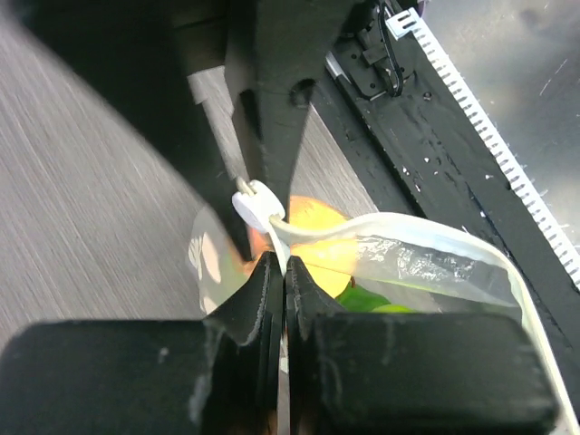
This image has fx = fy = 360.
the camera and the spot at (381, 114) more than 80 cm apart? no
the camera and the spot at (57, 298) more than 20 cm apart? yes
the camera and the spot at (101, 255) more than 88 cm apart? no
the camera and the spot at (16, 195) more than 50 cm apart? no
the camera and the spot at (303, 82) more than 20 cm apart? no
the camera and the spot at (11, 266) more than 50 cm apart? no
